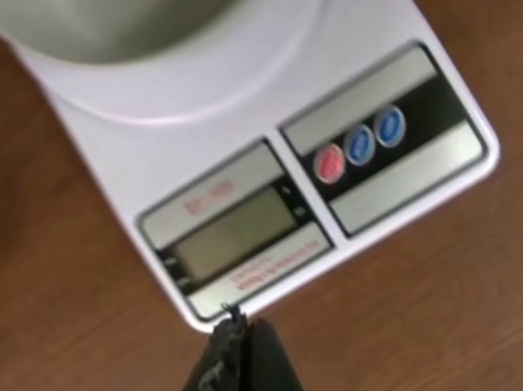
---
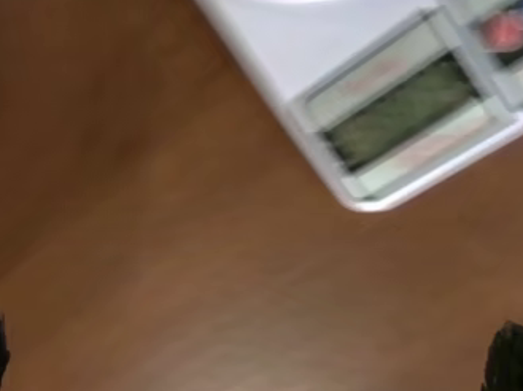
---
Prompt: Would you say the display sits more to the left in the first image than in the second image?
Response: Yes.

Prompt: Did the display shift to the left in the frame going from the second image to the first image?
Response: Yes.

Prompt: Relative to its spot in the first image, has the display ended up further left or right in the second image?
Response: Right.

